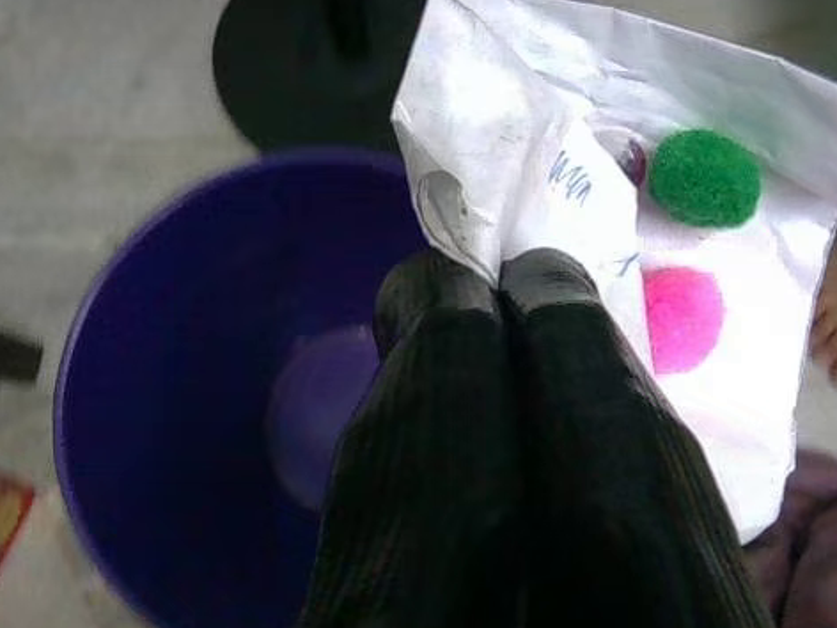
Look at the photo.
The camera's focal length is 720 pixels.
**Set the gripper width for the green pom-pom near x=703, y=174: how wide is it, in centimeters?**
Something like 2 cm.

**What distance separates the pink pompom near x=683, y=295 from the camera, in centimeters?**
14 cm from the camera.

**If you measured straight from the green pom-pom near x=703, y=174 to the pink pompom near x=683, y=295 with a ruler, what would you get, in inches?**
1 in or so.

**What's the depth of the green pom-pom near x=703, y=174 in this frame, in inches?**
Around 5 in.

